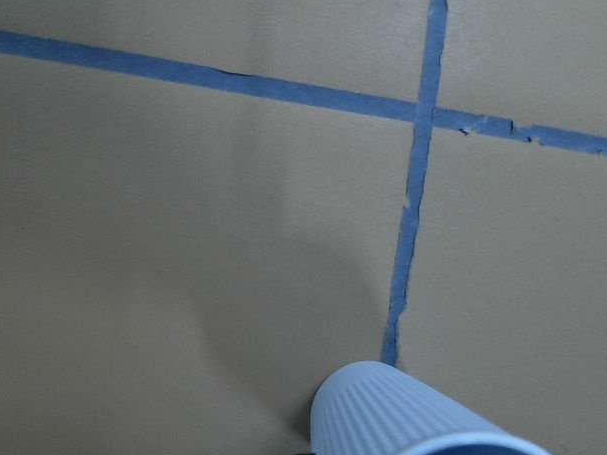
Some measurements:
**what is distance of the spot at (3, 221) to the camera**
8.4 inches

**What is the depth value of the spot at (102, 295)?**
8.6 inches

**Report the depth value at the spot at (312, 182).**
9.0 inches

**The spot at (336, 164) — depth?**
9.0 inches

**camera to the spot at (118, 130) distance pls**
8.6 inches

